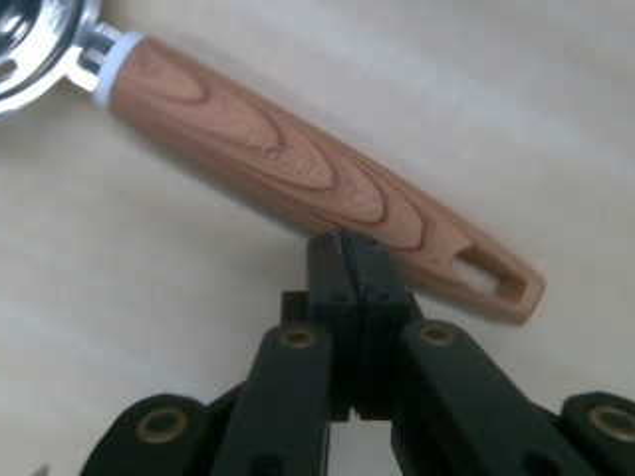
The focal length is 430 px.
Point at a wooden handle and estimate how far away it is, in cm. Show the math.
Location: (290, 165)
Edge pixels: (119, 69), (534, 302)
Size in the image = √((534 - 119)² + (302 - 69)²) = 476 px
Physical size ≈ 14.3 cm
Distance = focal length · physical size / size in the image = 430 · 14.3 / 476 = 12.9 cm
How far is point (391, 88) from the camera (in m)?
0.12
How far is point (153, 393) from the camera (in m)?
0.14
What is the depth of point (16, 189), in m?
0.13
